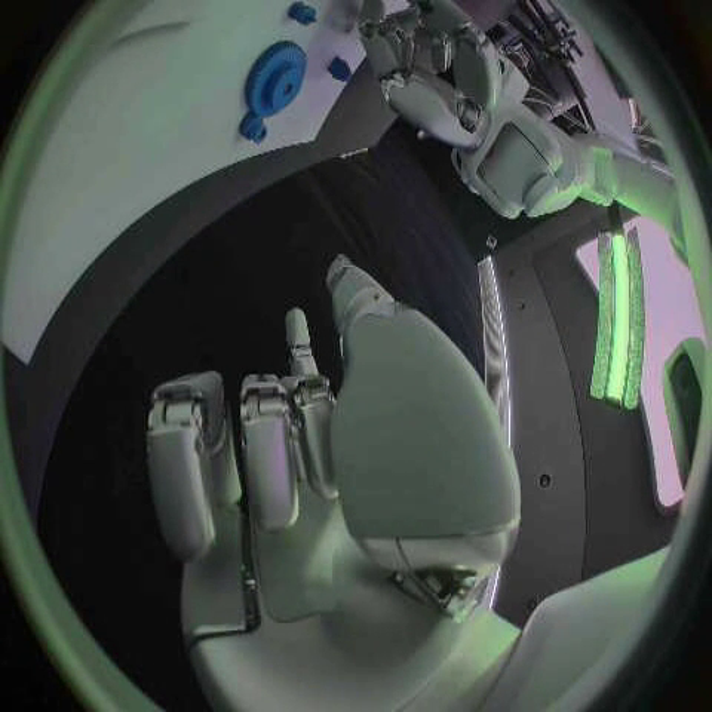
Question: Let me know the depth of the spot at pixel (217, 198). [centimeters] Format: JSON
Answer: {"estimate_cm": 16.6}

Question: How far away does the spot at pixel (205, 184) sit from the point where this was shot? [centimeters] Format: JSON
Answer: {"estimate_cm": 13.5}

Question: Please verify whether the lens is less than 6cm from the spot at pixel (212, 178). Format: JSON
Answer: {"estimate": false}

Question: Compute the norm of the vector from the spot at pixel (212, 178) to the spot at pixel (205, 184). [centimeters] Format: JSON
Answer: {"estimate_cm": 1.0}

